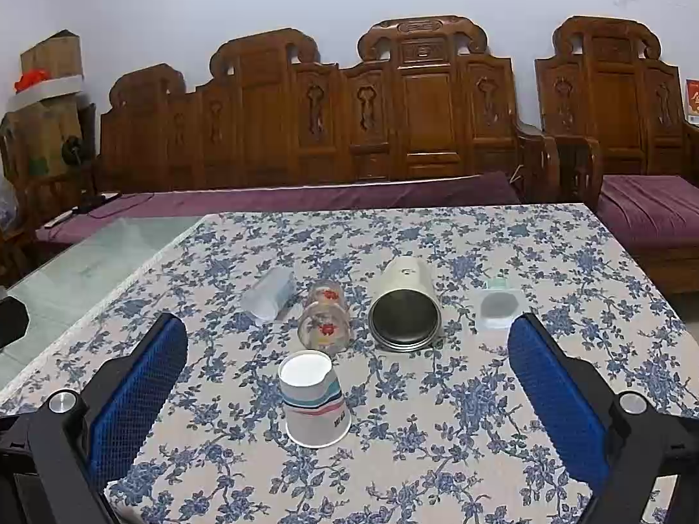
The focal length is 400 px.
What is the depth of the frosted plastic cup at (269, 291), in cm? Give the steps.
Actual span ≈ 9.6 cm
Endpoints: (252, 316), (288, 267)
Span in the image = sqrt((288 - 252)^2 + (316 - 267)^2) = 61 px
Depth = focal length * actual span / span in the image = 400 * 9.6 / 61 = 63.0 cm
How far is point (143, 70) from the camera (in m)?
1.813
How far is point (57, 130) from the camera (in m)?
1.710
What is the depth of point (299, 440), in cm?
35.5
